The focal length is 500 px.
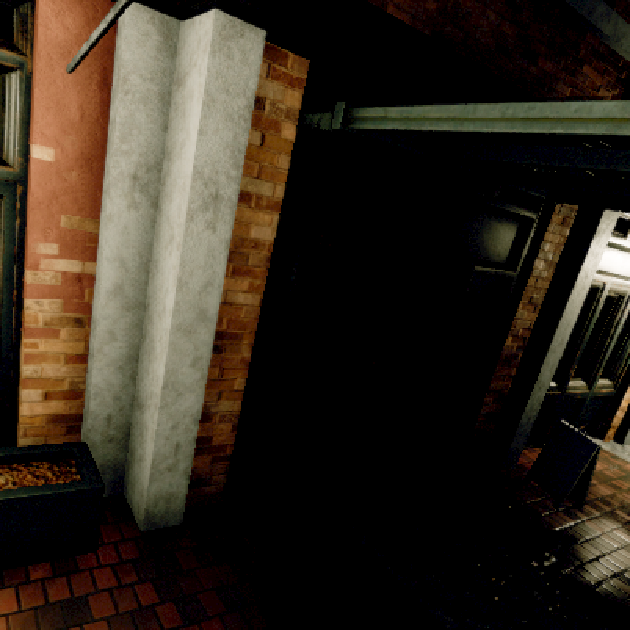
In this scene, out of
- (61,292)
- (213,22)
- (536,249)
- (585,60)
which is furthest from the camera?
(536,249)

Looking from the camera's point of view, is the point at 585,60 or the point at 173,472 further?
the point at 585,60

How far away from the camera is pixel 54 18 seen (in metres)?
2.77

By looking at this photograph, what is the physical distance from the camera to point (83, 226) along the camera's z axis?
10.2ft

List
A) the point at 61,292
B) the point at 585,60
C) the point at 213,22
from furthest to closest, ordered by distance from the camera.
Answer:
the point at 585,60 > the point at 61,292 > the point at 213,22

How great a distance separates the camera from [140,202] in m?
3.10

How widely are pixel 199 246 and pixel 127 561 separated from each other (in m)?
1.99

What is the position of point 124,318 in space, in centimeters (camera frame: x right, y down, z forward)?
(-124, 4, 323)

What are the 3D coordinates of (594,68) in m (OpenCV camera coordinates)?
(2.36, -2.05, 4.64)

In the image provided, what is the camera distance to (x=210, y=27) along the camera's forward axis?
8.73 feet

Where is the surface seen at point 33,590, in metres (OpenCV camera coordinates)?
(-1.57, 1.53, 2.57)

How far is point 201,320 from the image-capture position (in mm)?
3043

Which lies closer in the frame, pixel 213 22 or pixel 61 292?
pixel 213 22

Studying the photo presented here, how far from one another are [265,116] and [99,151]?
3.27ft

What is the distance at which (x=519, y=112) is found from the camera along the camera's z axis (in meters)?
2.30

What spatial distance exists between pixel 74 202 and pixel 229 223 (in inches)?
37.3

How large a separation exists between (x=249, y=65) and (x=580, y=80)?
3206 mm

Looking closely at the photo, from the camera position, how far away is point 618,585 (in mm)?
3901

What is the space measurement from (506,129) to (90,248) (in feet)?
7.93

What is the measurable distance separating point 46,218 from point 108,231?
0.35 metres

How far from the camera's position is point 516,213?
16.0ft

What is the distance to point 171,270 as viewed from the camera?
9.72 ft

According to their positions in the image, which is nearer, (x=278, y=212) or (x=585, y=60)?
(x=278, y=212)
